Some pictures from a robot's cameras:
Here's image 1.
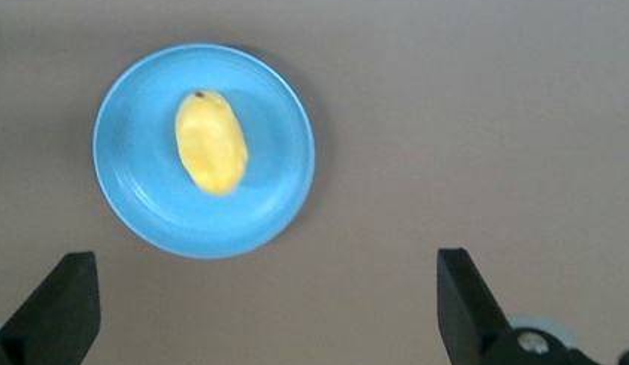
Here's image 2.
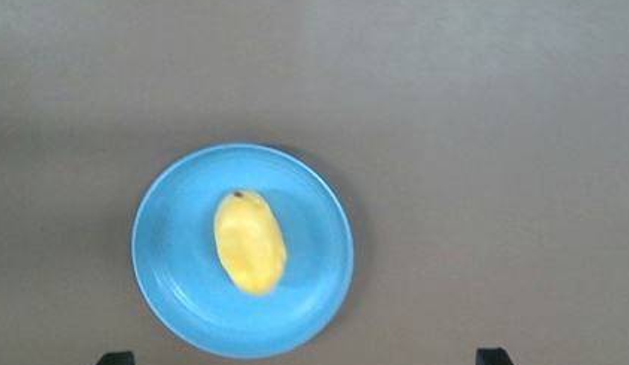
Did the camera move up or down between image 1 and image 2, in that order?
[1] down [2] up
[2]
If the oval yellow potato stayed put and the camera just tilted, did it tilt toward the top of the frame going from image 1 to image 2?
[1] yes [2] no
[1]
